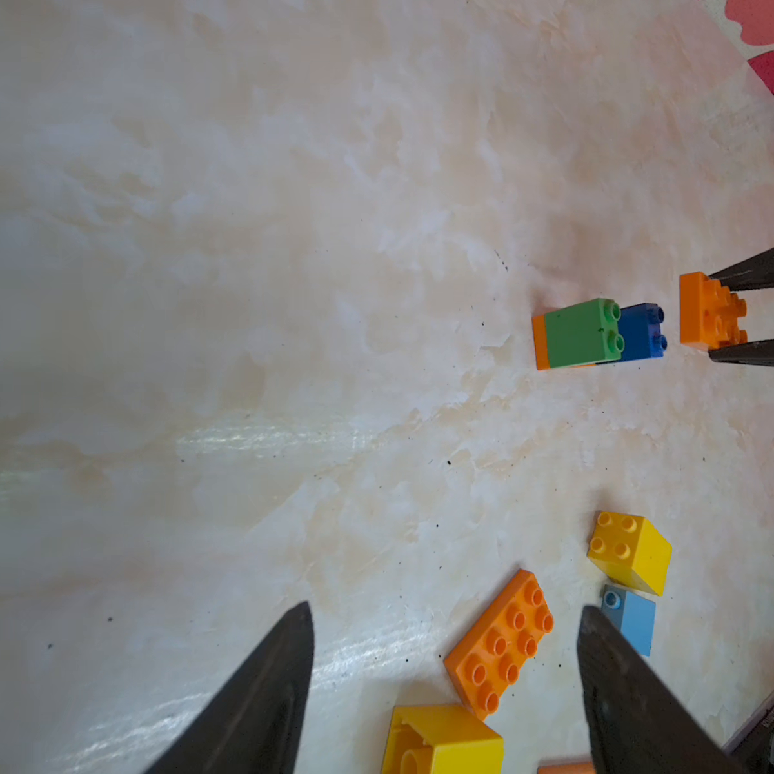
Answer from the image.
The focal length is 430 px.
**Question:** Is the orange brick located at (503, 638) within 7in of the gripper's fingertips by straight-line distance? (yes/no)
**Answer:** Yes.

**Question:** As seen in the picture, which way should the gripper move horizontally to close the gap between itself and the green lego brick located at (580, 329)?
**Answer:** right

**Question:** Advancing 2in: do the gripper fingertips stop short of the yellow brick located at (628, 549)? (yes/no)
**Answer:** Yes.

